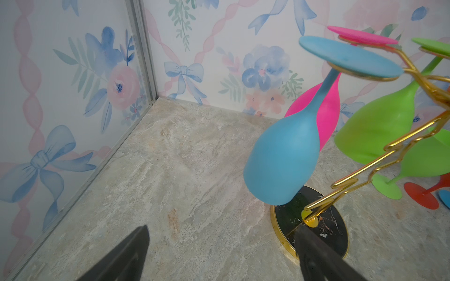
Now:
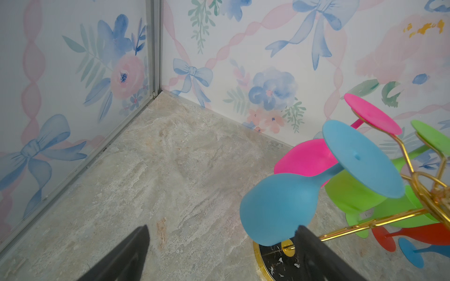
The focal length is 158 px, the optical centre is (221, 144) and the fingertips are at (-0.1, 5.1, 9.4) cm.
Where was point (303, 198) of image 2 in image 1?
[301, 132]
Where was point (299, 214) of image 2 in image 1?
[300, 151]
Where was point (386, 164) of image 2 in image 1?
[381, 59]
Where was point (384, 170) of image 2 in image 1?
[380, 63]
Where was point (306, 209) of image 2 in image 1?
[306, 143]
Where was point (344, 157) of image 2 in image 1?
[331, 59]
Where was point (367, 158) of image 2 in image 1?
[357, 59]
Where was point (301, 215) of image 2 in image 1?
[303, 151]
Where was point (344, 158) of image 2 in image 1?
[332, 59]
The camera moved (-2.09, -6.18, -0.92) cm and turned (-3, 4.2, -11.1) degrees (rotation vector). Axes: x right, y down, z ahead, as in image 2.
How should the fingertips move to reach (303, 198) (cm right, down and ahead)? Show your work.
Match in image 1: (301, 132)
Lens distortion: small, but non-square pixels can throw off triangulation
Depth by eye ≈ 17.5 cm
Right of the camera ≈ 9.2 cm
Down from the camera ≈ 5.6 cm
Offset = (right, down, depth) − fingertips = (9.2, 5.6, 17.5) − (-0.1, 5.1, 9.4) = (9.3, 0.5, 8.1) cm
Between the fingers? no
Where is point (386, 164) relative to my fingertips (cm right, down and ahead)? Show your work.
Match in image 1: (381, 59)
Lens distortion: small, but non-square pixels can throw off triangulation
Depth by eye ≈ 14.2 cm
Right of the camera ≈ 14.9 cm
Down from the camera ≈ 1.6 cm
Offset = (right, down, depth) − fingertips = (14.9, 1.6, 14.2) − (-0.1, 5.1, 9.4) = (15.0, -3.5, 4.8) cm
Between the fingers? no
